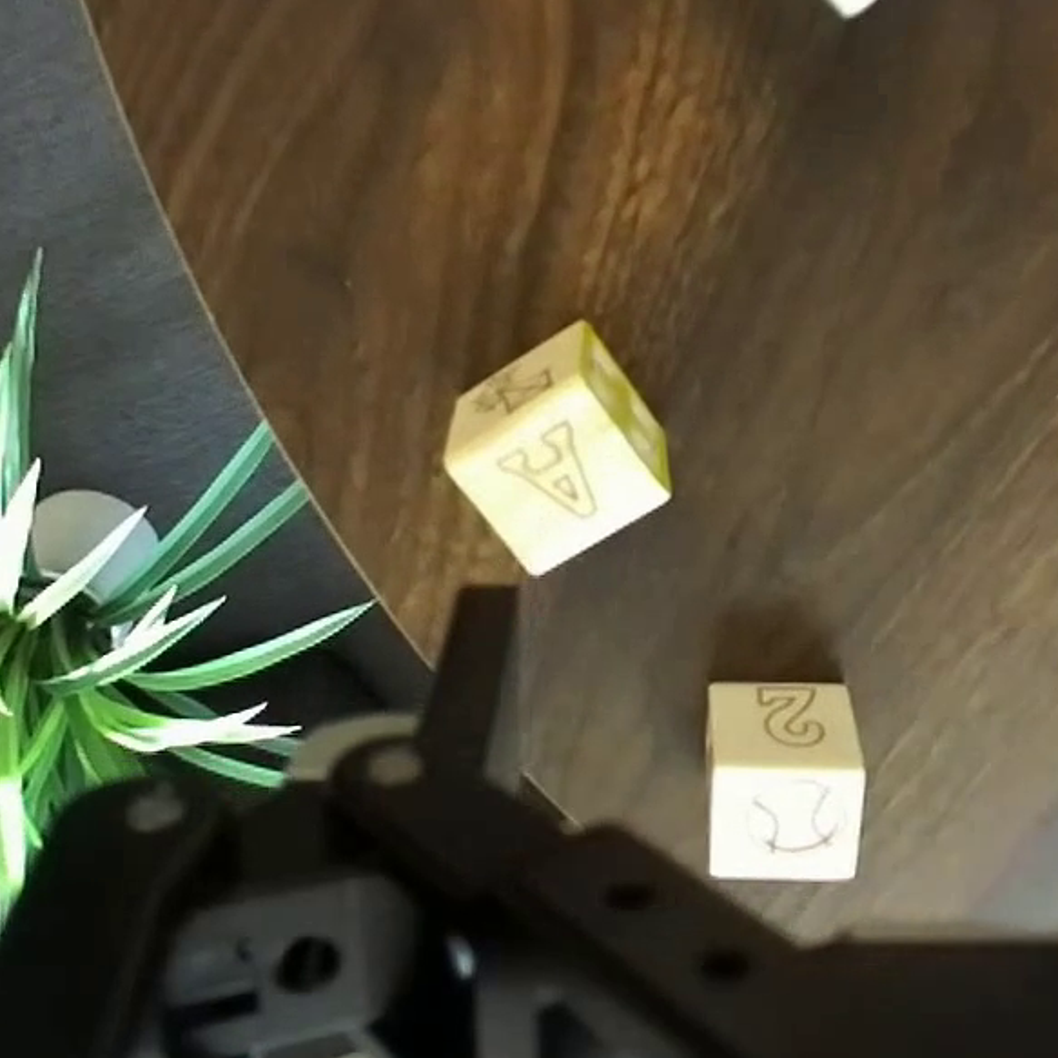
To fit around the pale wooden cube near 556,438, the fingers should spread 1.5 inches.
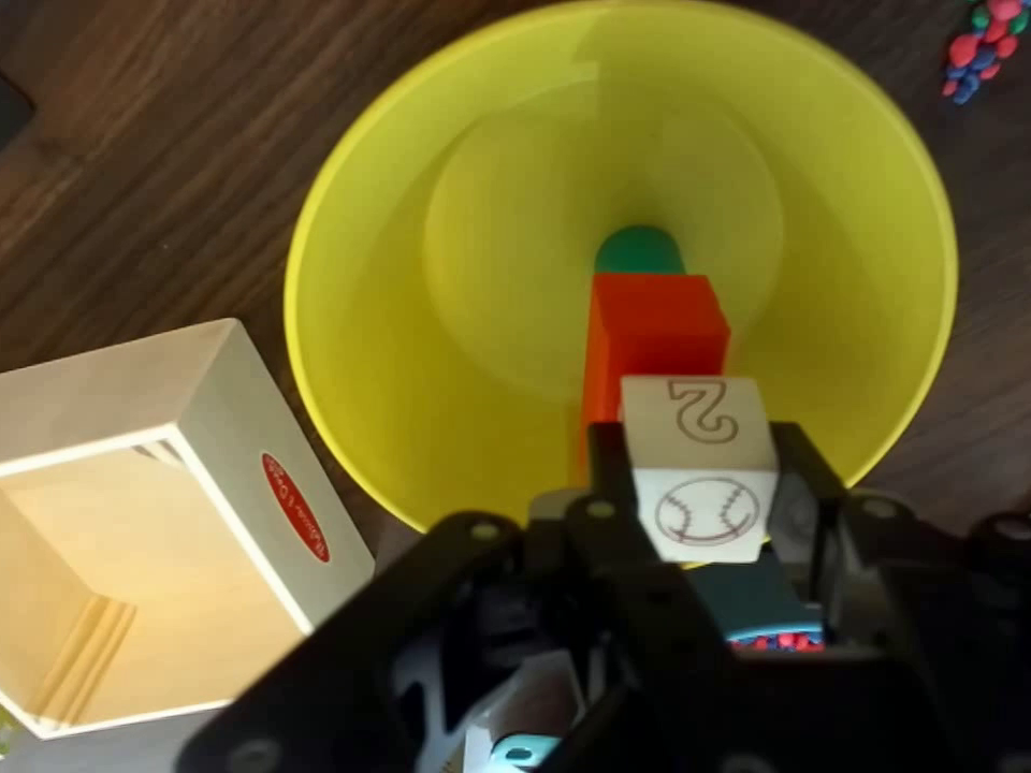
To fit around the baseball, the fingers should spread 0.8 inches.
